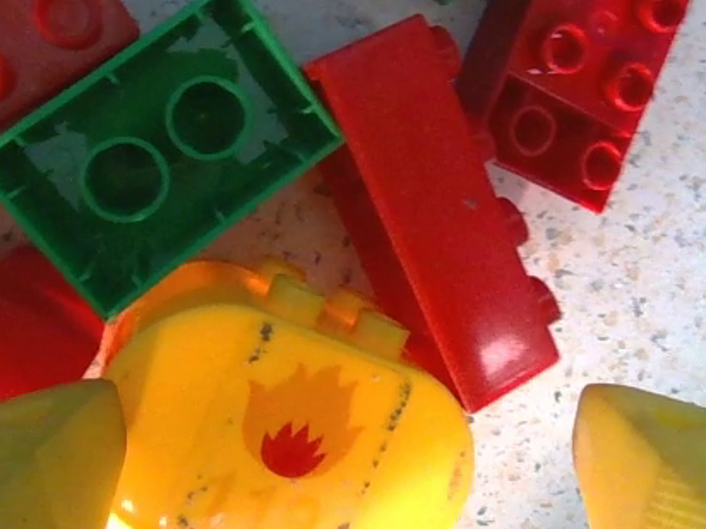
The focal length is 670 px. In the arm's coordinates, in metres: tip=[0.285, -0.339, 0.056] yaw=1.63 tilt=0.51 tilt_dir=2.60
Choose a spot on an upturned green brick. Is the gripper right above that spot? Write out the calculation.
Upturned green brick: at (158, 158)
Where the gripper would land: (328, 393)
Offset right in the image: about -0.025 m
Offset up in the image: about 0.036 m
Image right, in the arm's axes = (cos(yaw), sin(yaw)) = (cos(1.63), sin(1.63)) = (-0.059, 0.998)
Image up, in the arm's axes = (-sin(yaw), cos(yaw)) = (-0.998, -0.059)
Move = offset right * image right + offset up * image up = -0.025 * (-0.059, 0.998) + 0.036 * (-0.998, -0.059) = (-0.034, -0.027) m
Target = tip + move = (0.285, -0.339) + (-0.034, -0.027) = (0.251, -0.366) m
Distance to move = sqrt((-0.034)^2 + (-0.027)^2) = 0.043 m
Lined up (within 0.02 m)? 0.043 >= 0.02, so no
